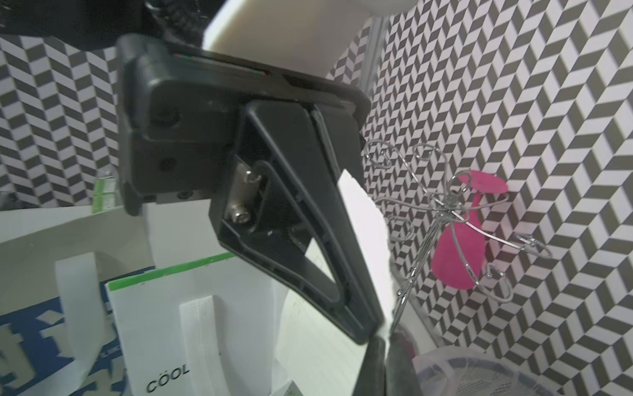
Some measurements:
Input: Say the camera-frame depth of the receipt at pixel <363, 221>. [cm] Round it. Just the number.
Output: 10
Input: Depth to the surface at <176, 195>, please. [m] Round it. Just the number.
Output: 0.13
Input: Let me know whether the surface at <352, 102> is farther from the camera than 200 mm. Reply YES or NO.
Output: NO
